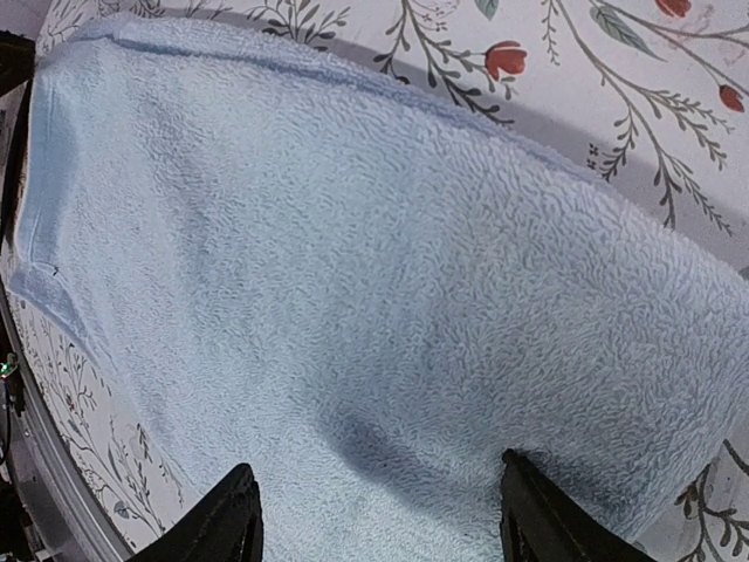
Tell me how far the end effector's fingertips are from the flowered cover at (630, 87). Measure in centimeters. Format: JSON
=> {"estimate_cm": 11.9}
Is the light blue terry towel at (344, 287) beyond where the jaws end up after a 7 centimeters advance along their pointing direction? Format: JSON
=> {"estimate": false}
